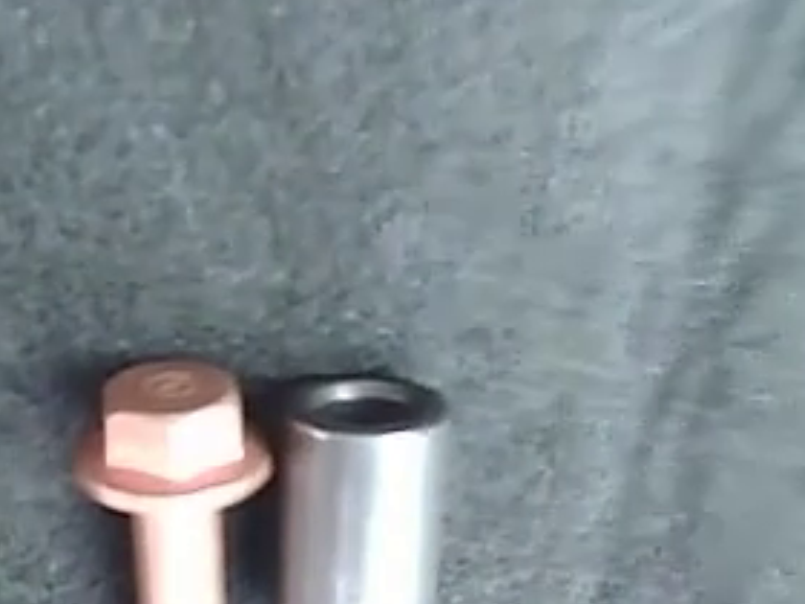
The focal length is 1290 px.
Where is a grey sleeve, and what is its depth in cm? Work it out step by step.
Position in the image: (355, 536)
Edges: (280, 546), (438, 546)
Span in pixels = 438 − 280 = 158 px
True span ≈ 1.7 cm
Distance from the camera = focal length × true span ÷ span in pixels = 1290 × 1.7 ÷ 158 = 13.9 cm
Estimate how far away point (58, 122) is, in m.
0.135
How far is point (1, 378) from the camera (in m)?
0.146
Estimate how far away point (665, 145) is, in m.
0.139
